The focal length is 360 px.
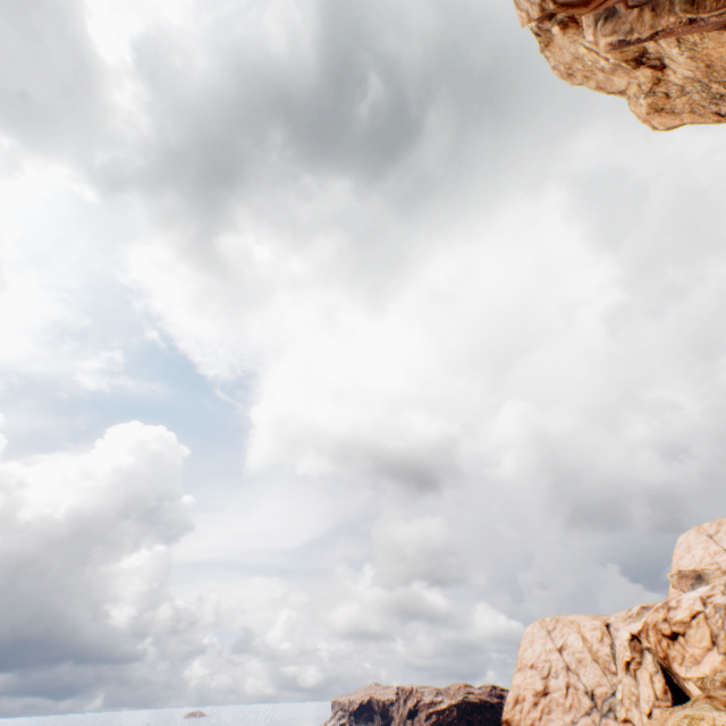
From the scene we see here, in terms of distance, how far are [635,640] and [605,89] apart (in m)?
77.7

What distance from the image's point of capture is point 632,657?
5647 centimetres

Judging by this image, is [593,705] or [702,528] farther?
[702,528]

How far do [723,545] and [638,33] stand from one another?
94965mm

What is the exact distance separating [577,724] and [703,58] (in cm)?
9785

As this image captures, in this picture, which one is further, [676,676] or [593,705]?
[593,705]

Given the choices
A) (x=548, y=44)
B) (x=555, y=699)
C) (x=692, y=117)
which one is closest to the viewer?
(x=692, y=117)

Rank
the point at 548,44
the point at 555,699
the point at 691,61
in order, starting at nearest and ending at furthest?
the point at 691,61, the point at 548,44, the point at 555,699

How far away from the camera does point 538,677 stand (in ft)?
252

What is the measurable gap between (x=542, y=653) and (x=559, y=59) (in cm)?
10371

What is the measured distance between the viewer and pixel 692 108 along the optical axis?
15242 millimetres

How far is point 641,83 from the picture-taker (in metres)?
16.3

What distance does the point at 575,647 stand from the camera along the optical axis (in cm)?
7525

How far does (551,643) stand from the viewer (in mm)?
79438

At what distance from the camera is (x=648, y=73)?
609 inches

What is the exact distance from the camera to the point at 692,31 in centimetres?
726

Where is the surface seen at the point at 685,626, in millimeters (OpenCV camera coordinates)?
(44231, 36146, 49750)

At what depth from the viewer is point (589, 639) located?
238 feet

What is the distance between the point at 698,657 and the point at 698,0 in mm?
71705

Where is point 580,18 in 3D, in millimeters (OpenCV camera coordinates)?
(8869, -14056, 14820)

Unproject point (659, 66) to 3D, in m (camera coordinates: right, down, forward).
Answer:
(12.20, -12.20, 14.93)

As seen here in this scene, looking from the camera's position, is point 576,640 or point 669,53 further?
point 576,640

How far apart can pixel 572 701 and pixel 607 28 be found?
101 meters
